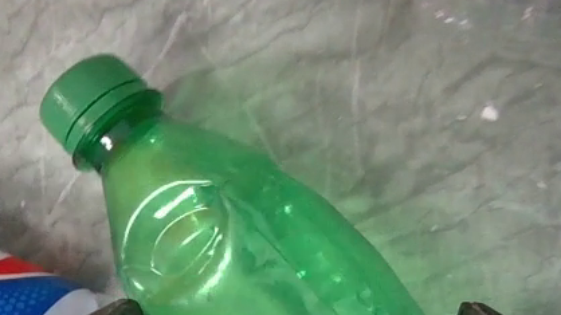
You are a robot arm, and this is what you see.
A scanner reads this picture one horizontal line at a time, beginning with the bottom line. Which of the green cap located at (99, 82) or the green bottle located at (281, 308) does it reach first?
the green bottle
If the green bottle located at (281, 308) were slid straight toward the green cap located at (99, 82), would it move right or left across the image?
left
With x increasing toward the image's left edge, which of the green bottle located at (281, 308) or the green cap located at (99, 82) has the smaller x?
the green bottle
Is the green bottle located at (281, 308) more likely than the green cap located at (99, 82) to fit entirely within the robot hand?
no
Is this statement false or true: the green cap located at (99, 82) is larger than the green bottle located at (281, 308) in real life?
false
